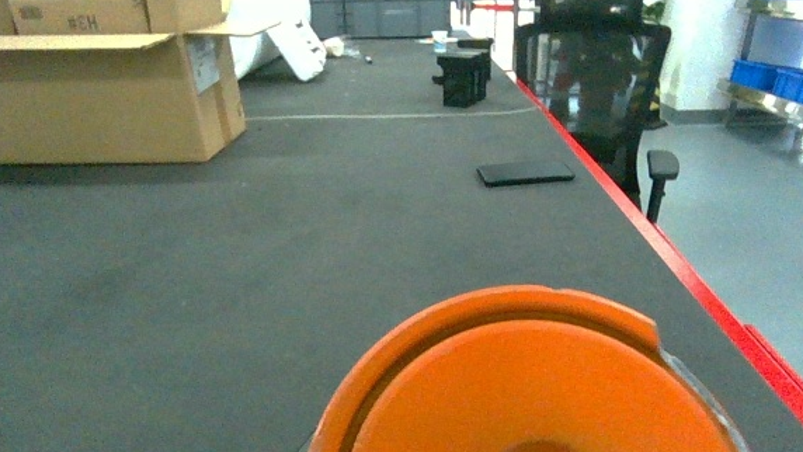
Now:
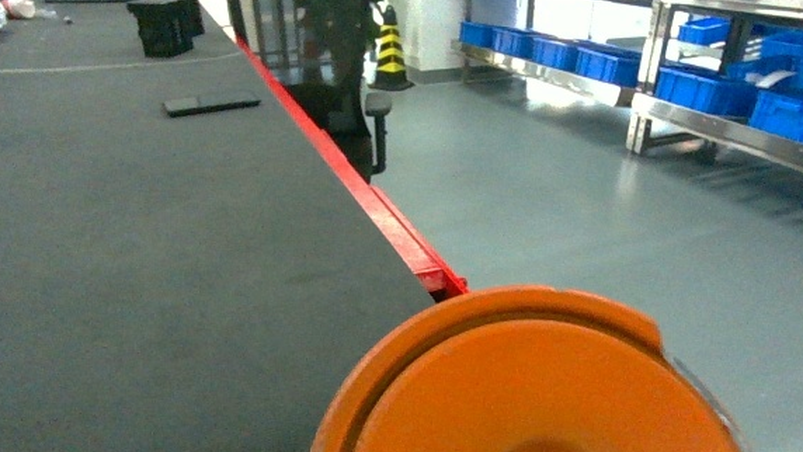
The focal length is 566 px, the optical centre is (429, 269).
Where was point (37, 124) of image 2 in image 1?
[368, 181]
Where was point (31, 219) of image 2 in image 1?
[387, 304]
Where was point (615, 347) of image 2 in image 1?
on the gripper
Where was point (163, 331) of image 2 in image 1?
out of view
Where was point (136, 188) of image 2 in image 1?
[476, 278]
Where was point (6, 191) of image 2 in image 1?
[358, 263]
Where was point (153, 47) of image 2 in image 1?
[452, 97]
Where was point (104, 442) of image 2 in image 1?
out of view
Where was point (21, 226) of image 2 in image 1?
[381, 312]
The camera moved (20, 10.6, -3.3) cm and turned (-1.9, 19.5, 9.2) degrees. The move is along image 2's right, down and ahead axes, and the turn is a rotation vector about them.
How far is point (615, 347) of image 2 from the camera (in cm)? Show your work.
Same point in image 1: it moves with the camera, so can't triangulate
Depth by eye ≈ 7.0 cm
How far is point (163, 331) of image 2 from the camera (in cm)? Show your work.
Same point in image 1: out of view, so can't triangulate
Depth by eye ≈ 48.0 cm
